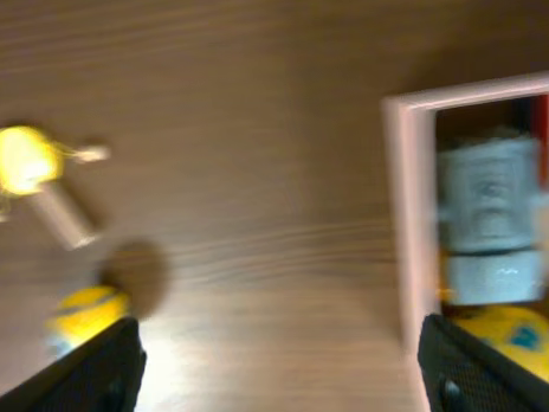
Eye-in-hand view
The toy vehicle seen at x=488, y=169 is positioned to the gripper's right.
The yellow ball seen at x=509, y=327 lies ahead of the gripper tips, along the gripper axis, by 0.074 m.
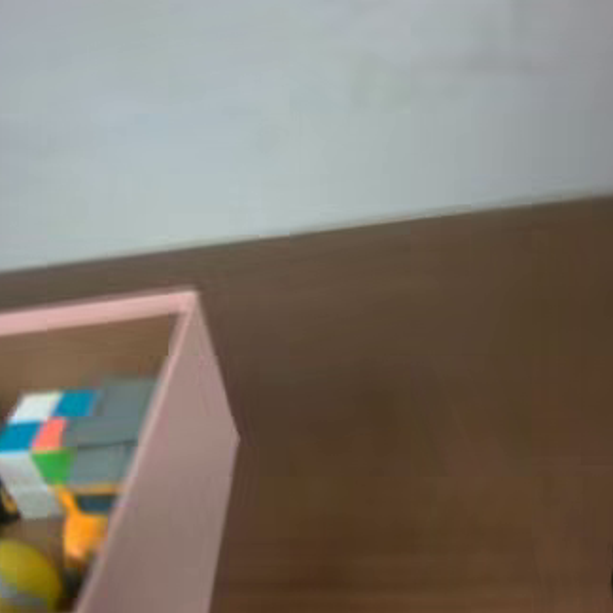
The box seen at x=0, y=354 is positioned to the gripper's left.
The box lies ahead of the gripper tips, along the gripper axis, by 0.238 m.
